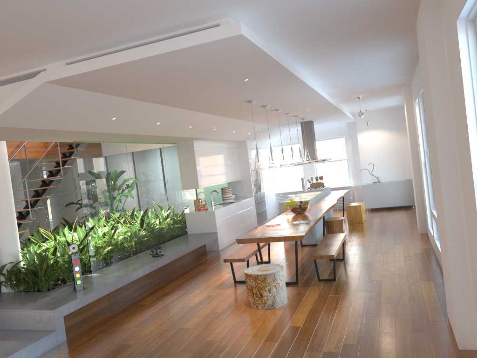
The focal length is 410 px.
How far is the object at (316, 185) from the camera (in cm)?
1064.1
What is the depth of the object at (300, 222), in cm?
596.4
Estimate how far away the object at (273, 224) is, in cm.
615.7
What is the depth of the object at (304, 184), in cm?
983.8
